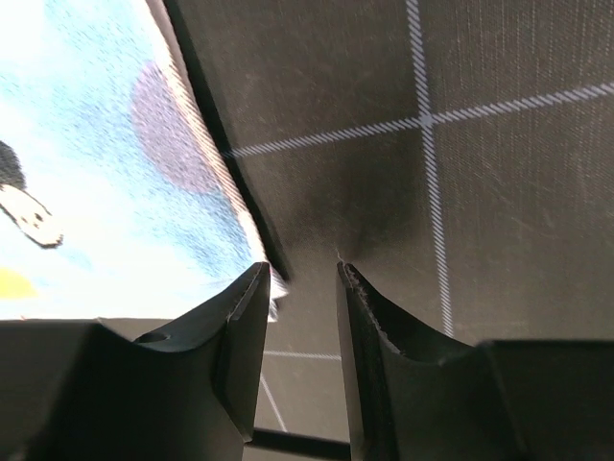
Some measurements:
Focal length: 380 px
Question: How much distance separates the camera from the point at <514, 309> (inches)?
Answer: about 5.5 inches

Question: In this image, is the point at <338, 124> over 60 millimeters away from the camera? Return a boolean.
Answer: true

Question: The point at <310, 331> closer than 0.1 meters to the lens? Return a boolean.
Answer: false

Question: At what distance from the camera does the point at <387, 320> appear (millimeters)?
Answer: about 91 millimeters

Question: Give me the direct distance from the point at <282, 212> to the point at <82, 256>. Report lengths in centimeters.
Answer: about 11.9 centimeters

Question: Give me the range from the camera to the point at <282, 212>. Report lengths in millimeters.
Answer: about 151 millimeters

